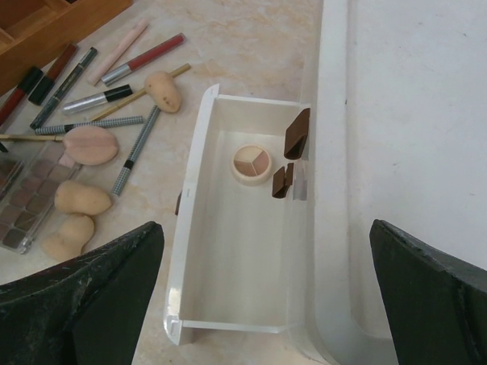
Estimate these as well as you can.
Q: If a fog effect that thickens with distance were added to this image, which of the brown clip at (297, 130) or the eyeshadow palette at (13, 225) would stay more clearly visible?
A: the brown clip
Q: Is it wrong to say that the eyeshadow palette sits left of the brown clip from the camera's point of view?
A: no
Q: To move the eyeshadow palette off the picture by the shortest route, should it be slid right or left?
A: left
Q: If a printed copy of the photo were rotated by 180 degrees once, where would the white bin at (459, 89) be, left or right?
A: left
